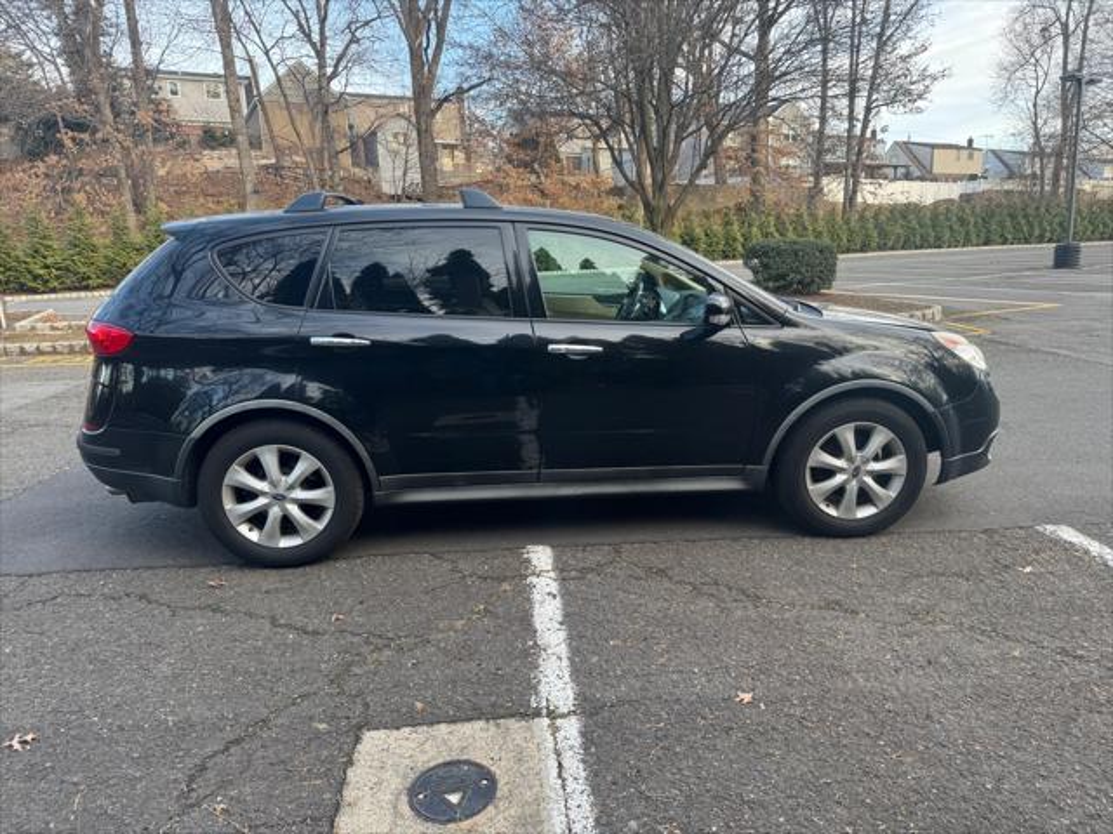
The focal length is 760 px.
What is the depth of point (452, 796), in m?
2.29
